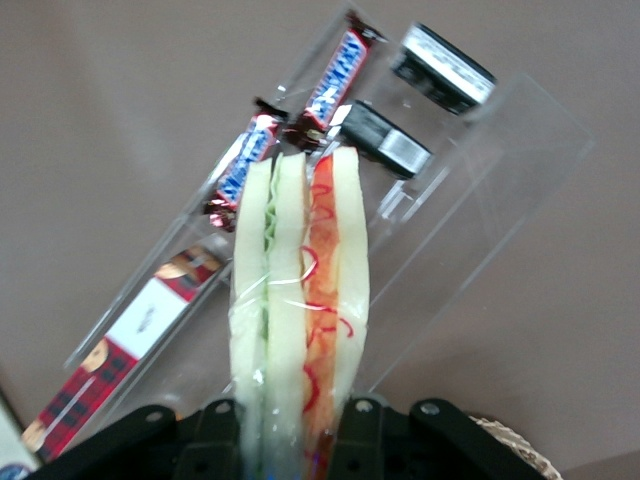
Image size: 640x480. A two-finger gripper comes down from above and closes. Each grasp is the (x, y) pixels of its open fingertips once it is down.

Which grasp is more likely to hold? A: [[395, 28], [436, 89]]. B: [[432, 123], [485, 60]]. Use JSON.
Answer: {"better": "B", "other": "finger_hits_object"}

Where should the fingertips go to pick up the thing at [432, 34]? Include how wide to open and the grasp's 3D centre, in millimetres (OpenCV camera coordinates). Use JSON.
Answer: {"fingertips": [[391, 48], [476, 111]], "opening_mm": 88, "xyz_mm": [91, -133, 317]}

